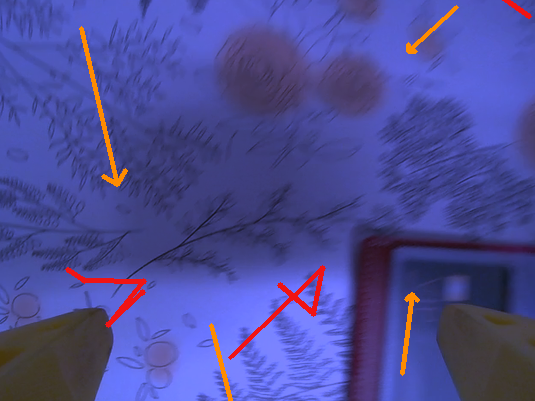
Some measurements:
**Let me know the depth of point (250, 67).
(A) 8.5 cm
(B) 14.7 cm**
(B)

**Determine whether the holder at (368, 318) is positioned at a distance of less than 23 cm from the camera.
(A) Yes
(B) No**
(A)

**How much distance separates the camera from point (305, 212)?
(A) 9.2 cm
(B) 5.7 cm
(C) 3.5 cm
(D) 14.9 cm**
(D)

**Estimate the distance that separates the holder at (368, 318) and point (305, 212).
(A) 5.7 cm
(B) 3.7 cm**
(A)

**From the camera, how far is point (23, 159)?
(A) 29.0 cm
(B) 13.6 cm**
(B)

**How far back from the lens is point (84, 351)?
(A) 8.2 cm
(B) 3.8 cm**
(A)

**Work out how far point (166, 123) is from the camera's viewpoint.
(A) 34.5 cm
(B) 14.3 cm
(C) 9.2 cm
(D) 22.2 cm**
(B)

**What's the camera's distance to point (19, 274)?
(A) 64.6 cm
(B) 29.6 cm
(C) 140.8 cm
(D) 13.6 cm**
(D)

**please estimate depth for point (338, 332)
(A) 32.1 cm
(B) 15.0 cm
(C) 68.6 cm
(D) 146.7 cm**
(B)

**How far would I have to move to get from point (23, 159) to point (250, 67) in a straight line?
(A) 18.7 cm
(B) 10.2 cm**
(B)

